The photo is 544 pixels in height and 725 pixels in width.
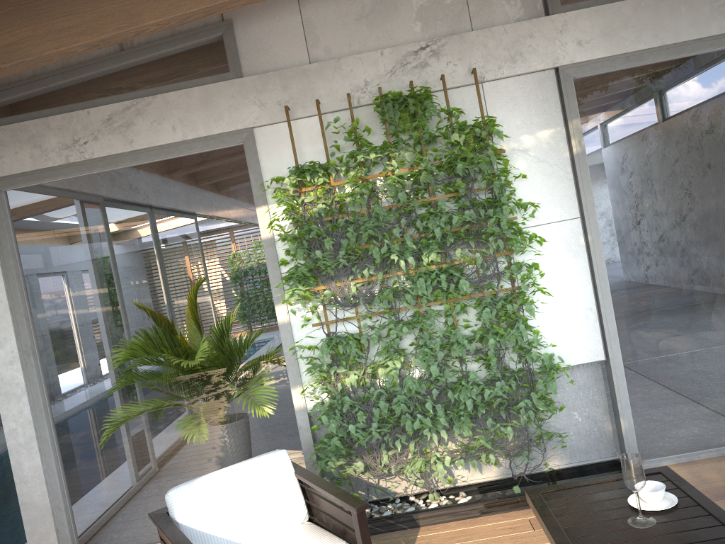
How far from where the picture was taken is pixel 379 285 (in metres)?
3.92

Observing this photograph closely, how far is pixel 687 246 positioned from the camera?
405 centimetres

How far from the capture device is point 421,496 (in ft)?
13.3

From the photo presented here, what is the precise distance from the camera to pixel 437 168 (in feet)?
12.8

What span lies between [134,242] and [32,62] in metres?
1.22

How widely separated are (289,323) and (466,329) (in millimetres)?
1151

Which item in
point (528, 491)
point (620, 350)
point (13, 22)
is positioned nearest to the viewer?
point (528, 491)

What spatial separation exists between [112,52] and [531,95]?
9.00 ft

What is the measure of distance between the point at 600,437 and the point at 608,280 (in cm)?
105

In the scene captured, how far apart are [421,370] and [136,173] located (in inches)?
89.9

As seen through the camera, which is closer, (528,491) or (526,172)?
(528,491)

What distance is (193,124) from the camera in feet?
13.4

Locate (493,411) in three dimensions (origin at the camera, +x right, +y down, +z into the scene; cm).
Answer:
(83, 89, 401)

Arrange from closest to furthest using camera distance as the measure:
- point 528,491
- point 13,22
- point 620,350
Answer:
1. point 528,491
2. point 13,22
3. point 620,350

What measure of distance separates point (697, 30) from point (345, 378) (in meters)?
3.12

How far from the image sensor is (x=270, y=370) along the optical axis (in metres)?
4.18

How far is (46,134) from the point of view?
411cm

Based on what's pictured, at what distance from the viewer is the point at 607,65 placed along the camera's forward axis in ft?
13.1

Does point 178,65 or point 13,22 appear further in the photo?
point 178,65

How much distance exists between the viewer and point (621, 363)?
13.3 ft

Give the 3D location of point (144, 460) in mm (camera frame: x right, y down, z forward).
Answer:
(-1473, 1268, 4235)

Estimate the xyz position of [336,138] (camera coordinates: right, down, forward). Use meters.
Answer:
(-0.17, -0.87, 4.08)

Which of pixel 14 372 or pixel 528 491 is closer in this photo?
pixel 528 491
